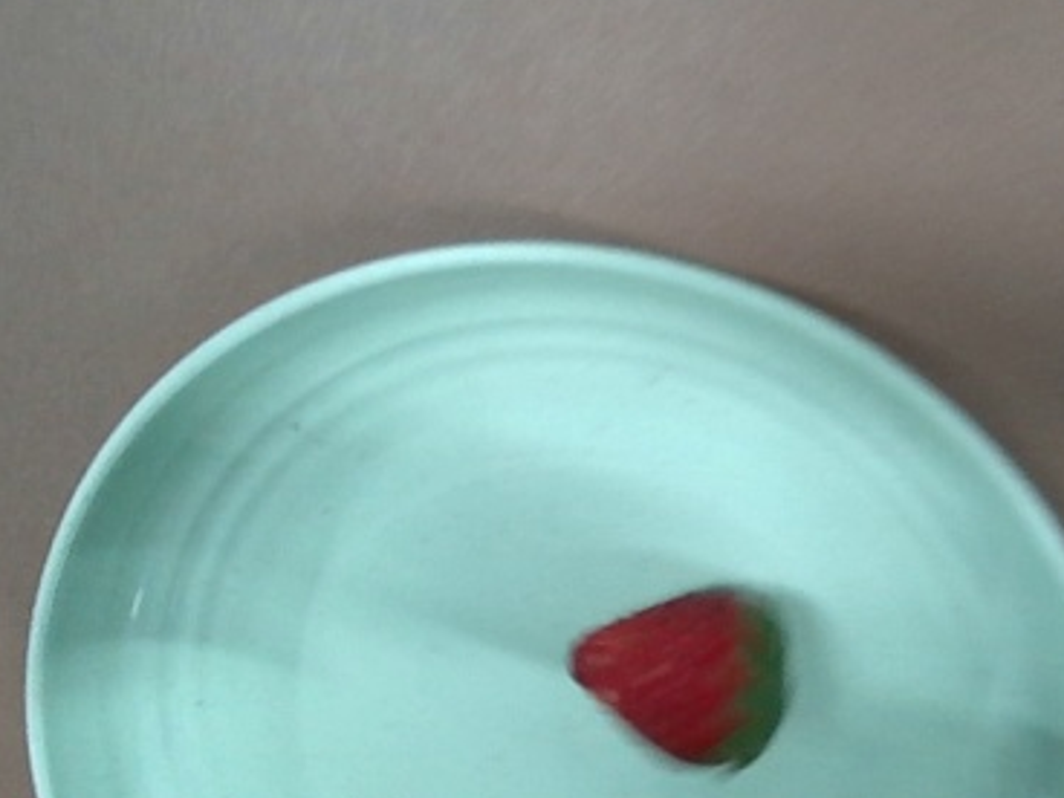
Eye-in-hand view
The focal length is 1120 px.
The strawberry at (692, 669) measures 37 millimetres across.
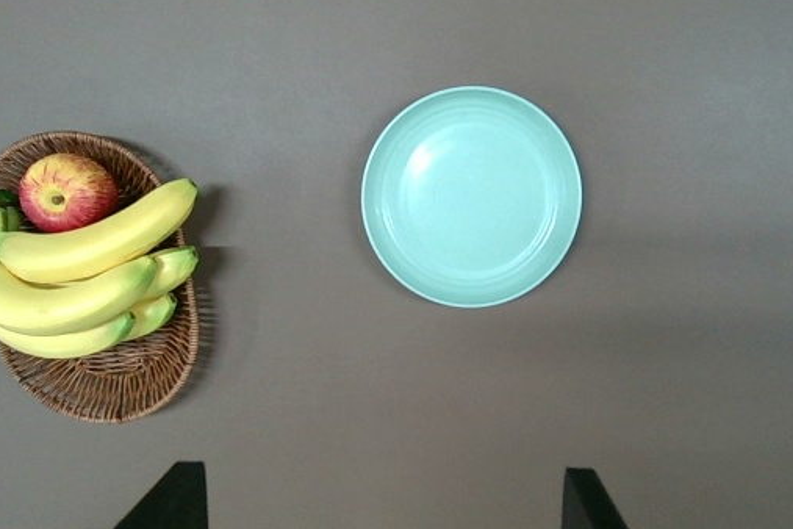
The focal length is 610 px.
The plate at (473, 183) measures 198 millimetres across.
